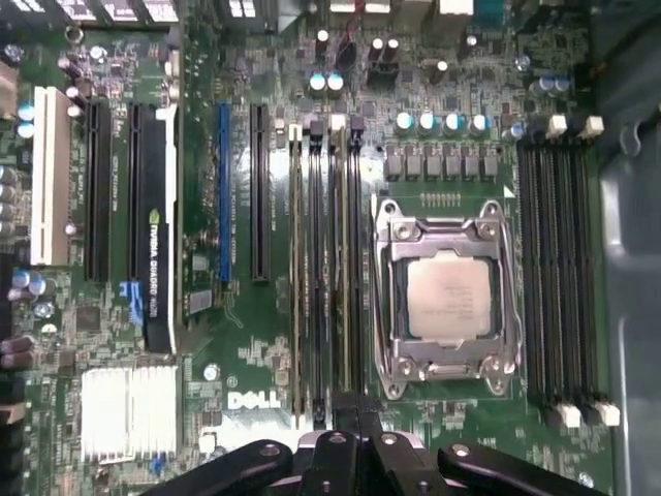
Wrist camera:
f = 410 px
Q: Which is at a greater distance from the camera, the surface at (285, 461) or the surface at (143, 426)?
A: the surface at (143, 426)
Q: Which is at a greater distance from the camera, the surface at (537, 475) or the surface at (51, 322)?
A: the surface at (51, 322)
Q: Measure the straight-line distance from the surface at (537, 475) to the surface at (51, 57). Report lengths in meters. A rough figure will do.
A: 0.27m
